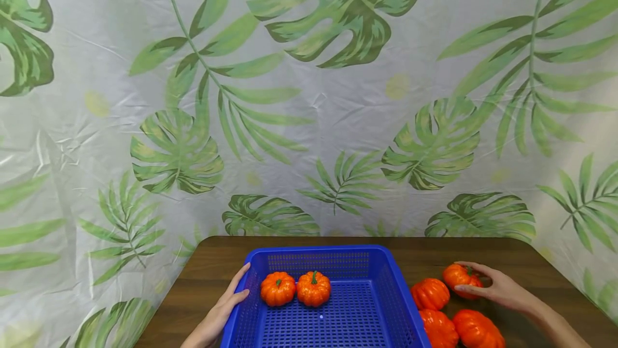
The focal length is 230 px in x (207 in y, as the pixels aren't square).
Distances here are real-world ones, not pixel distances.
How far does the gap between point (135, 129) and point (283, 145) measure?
326 millimetres

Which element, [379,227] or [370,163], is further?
[379,227]

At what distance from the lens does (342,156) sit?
559 millimetres

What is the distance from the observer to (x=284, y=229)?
740 mm

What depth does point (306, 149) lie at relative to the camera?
0.56 m

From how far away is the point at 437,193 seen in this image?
2.035 ft

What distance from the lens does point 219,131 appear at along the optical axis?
56.6 cm

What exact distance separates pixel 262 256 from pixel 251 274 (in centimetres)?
5.1

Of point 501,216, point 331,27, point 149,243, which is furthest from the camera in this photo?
point 501,216

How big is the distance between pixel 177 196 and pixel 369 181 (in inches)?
20.27

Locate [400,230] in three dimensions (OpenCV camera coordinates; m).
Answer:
(0.294, 0.186, 0.713)

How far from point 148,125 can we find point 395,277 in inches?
25.92

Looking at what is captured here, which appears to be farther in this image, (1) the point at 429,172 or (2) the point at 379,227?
(2) the point at 379,227

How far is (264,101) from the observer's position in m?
0.51

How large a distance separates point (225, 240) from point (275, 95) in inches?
20.81

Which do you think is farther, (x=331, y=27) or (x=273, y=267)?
(x=273, y=267)

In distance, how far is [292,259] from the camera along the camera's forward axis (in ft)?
1.93

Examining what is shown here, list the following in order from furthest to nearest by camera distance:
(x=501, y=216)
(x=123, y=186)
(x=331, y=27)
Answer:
(x=501, y=216), (x=123, y=186), (x=331, y=27)

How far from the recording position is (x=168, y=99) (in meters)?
0.50

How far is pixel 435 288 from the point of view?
0.49 metres

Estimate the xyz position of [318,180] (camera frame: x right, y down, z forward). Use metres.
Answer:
(0.035, 0.015, 0.611)

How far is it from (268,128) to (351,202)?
12.43 inches

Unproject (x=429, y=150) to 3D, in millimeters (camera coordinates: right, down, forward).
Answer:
(299, -67, 560)
